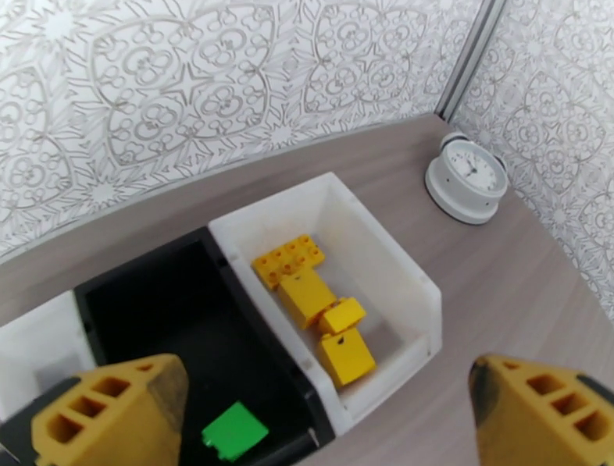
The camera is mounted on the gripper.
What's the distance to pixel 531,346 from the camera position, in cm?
29.5cm or so.
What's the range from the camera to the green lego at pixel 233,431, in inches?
I'd say 7.6in.
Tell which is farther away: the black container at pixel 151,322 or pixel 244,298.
The black container at pixel 151,322, by depth.
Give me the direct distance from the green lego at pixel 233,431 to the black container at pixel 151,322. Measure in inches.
My estimate is 4.8in.
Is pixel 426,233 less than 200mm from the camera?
no
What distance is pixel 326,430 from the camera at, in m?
The camera is 0.197m from pixel 326,430.
